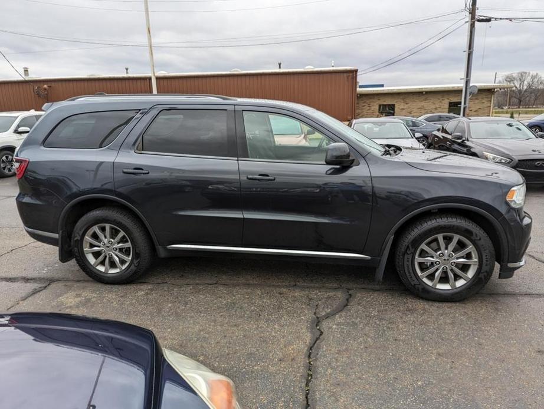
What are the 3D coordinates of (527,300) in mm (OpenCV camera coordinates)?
(2291, 866, 3486)

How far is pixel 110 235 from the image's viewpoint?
384cm

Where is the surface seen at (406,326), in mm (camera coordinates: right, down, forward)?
(1077, 978, 3117)

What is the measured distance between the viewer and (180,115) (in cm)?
374

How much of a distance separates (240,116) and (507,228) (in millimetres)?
2527

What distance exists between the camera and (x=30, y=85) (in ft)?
76.6

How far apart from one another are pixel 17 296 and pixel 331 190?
312cm

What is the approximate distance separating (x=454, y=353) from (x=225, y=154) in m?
2.44

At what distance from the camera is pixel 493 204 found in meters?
3.25

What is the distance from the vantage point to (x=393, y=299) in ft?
11.7

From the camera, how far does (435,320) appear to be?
10.5 ft

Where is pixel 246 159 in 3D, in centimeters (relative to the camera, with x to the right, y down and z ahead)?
(-23, -41, 354)

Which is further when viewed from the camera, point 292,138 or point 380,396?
point 292,138

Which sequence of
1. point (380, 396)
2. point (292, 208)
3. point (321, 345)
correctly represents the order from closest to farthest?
point (380, 396), point (321, 345), point (292, 208)

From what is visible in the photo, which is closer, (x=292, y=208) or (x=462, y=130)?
(x=292, y=208)

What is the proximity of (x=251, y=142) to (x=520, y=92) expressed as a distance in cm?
8971

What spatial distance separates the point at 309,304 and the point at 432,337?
3.39ft

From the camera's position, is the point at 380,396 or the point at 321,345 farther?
the point at 321,345

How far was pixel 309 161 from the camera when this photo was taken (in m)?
3.51

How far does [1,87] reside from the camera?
78.0 ft

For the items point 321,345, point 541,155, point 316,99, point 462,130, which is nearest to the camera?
point 321,345

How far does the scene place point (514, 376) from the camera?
8.26ft

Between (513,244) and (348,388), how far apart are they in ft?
6.46
